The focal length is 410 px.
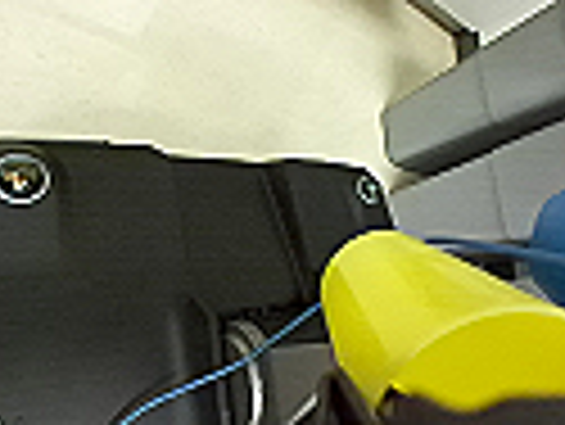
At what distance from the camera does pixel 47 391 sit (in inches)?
15.14

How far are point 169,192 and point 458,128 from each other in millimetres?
786

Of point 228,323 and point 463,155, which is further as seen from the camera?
point 463,155

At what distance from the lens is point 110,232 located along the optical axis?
1.493ft

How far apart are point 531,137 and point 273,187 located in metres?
0.611

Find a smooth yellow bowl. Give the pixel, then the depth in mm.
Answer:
(454, 327), 139 mm

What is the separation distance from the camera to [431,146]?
1.065 metres

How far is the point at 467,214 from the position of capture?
3.192 ft

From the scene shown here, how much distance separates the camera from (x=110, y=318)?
425mm

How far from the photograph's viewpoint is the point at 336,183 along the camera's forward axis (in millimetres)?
718

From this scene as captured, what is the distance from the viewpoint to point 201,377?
16.72 inches

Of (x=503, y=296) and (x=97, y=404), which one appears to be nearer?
(x=503, y=296)

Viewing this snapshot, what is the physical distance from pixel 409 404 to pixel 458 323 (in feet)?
0.171

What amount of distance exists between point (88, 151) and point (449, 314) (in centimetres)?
45.2

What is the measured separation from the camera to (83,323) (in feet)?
1.358

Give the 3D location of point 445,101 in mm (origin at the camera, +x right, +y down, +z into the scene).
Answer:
(424, -289, 1070)

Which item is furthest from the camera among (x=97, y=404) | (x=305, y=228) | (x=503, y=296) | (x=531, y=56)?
(x=531, y=56)

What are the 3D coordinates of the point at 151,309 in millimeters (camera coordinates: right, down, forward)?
(-142, 105, 444)
